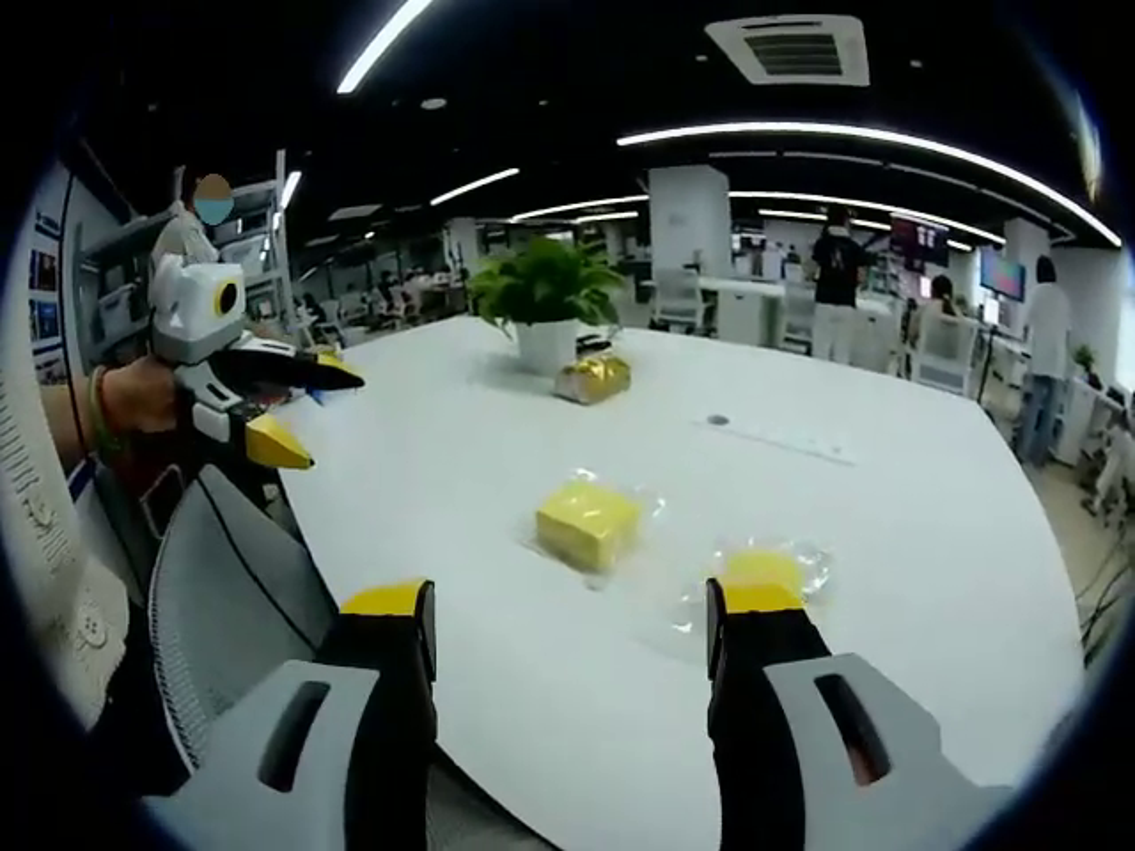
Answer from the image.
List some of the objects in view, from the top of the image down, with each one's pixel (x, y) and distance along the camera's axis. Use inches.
1. green potted plant: [545, 289], 29.7 in
2. white office chair: [678, 296], 131.6 in
3. white office chair: [375, 304], 187.7 in
4. white office chair: [405, 305], 187.9 in
5. white office chair: [352, 307], 183.5 in
6. white office chair: [795, 335], 104.6 in
7. gold foil package: [594, 378], 27.6 in
8. yellow wrapped snack cake: [586, 525], 13.5 in
9. yellow wrapped snack cake: [749, 566], 10.7 in

